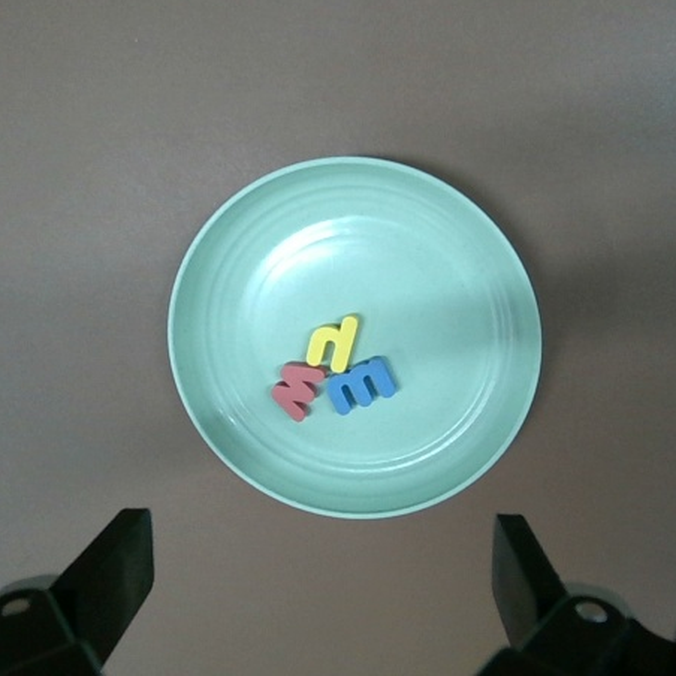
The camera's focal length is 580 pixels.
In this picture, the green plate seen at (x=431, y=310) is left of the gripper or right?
Right, no doubt.
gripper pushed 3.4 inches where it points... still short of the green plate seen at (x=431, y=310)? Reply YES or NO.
YES
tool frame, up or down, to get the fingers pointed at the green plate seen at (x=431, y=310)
Go up.
